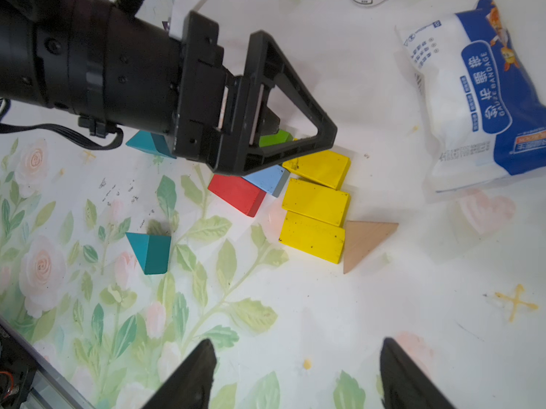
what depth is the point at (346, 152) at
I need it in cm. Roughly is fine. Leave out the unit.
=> 24
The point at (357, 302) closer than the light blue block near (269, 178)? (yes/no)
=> Yes
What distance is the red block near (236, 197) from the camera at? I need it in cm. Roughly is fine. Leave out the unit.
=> 27
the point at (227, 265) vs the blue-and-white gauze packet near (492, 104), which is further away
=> point at (227, 265)
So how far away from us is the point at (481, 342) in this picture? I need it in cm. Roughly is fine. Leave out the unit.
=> 17
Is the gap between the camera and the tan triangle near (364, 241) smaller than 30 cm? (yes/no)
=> Yes
